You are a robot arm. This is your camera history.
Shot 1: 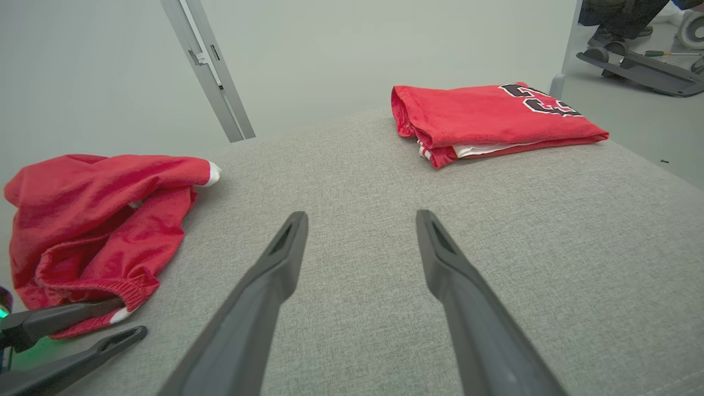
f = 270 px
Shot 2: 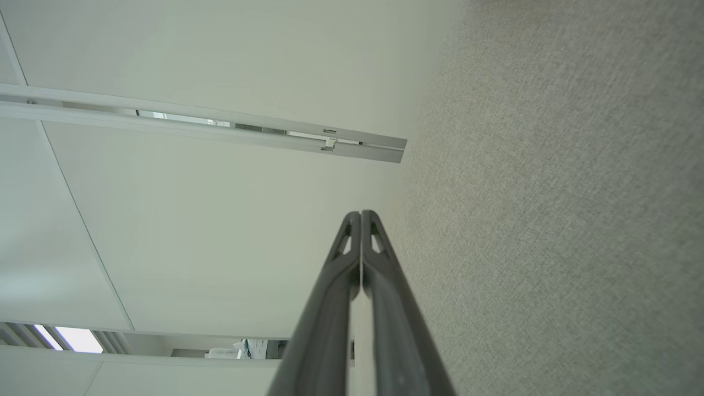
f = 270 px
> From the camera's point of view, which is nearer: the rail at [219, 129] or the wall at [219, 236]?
rail
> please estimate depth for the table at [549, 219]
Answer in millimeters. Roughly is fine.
166
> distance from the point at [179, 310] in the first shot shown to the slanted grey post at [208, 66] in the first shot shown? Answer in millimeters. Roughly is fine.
664
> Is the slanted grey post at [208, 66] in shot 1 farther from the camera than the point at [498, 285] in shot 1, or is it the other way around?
slanted grey post at [208, 66] in shot 1
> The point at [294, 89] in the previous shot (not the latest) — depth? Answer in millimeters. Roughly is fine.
741
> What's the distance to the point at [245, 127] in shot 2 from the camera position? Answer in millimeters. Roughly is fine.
752
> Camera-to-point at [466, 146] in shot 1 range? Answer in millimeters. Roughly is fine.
292
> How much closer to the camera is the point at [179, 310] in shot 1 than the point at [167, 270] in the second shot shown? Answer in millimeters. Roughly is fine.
800
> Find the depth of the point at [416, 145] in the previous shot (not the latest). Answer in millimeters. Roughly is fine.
349
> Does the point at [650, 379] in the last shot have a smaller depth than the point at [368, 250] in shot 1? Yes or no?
Yes.
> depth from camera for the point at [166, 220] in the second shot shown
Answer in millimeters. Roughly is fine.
893
